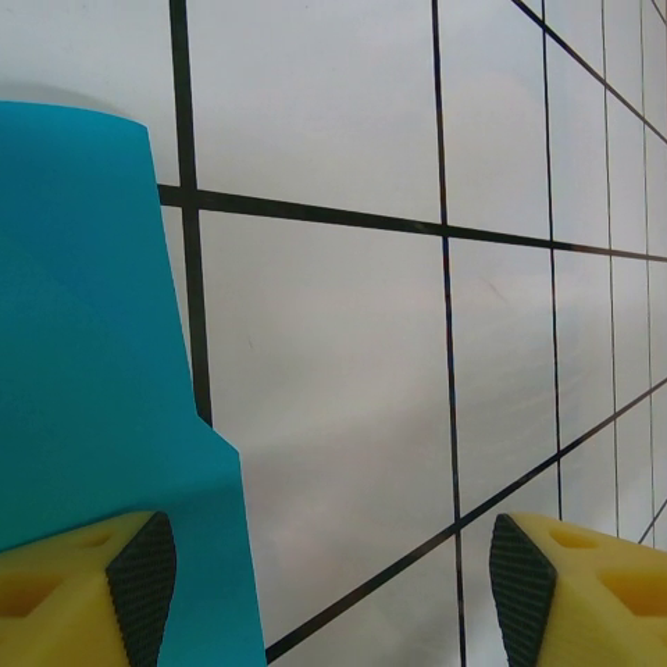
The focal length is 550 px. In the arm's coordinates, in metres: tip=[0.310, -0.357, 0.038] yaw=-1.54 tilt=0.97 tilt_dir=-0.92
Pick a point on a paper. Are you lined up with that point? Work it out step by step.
Paper: at (22, 361)
Where the gripper would land if lowered straight down: (237, 511)
Gap right in the image ≈ -0.042 m
Gap up in the image ≈ 0.030 m
Image right, in the arm's axes = (cos(yaw), sin(yaw)) = (cos(-1.54), sin(-1.54)) = (0.031, -1.000)
Image up, in the arm's axes = (-sin(yaw), cos(yaw)) = (1.000, 0.031)
Move = gap right × image right + gap up × image up = -0.042 × (0.031, -1.000) + 0.030 × (1.000, 0.031) = (0.029, 0.043) m
New position = tip + move = (0.310, -0.357) + (0.029, 0.043) = (0.339, -0.314) m
Length of the move = √(0.029² + 0.043²) = 0.052 m
Lined up (within 0.02 m)? 0.052 ≥ 0.02, so no
